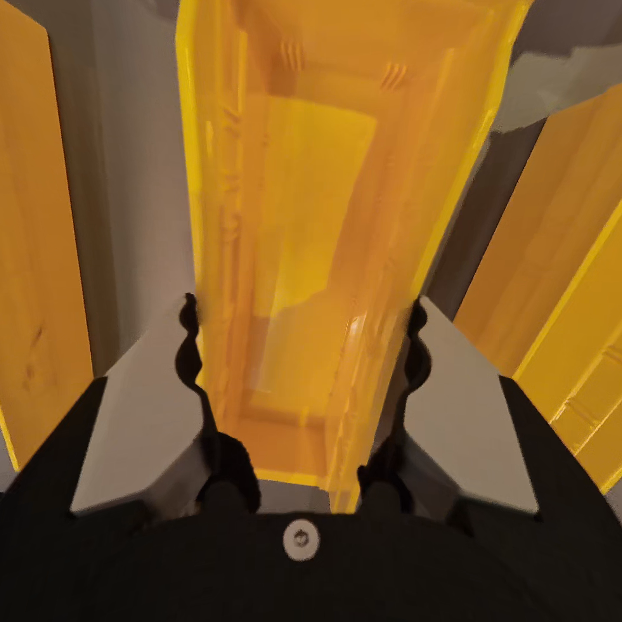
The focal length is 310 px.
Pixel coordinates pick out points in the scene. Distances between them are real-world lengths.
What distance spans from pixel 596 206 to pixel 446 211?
0.09 metres

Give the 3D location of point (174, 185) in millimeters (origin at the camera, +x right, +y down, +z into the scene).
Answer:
(-100, -90, 232)

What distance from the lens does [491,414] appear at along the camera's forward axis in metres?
0.07

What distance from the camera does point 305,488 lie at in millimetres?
359

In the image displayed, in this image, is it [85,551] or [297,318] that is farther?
[297,318]

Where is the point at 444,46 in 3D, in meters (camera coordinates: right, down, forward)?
(0.053, -0.104, 0.130)

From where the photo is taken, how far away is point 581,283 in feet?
0.81

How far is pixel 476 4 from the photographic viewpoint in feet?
0.35

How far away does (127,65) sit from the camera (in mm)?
204

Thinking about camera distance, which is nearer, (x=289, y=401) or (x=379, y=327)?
(x=379, y=327)

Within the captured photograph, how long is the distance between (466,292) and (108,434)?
26.3 centimetres

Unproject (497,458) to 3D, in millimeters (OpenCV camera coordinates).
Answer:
(39, 31, 64)

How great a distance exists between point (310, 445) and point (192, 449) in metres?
0.21

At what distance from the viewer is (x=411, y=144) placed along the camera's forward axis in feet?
0.52

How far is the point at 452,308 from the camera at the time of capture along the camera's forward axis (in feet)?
0.88

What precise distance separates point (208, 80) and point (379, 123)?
115 mm

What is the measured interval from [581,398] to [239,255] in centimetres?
26.1

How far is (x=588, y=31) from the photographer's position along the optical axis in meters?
0.20

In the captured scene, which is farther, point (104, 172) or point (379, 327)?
point (104, 172)

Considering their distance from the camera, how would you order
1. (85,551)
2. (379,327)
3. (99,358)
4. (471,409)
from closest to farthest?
1. (85,551)
2. (471,409)
3. (379,327)
4. (99,358)

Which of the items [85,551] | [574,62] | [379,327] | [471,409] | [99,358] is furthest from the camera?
[99,358]

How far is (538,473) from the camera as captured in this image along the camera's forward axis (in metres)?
0.06

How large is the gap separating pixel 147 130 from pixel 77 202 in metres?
0.08
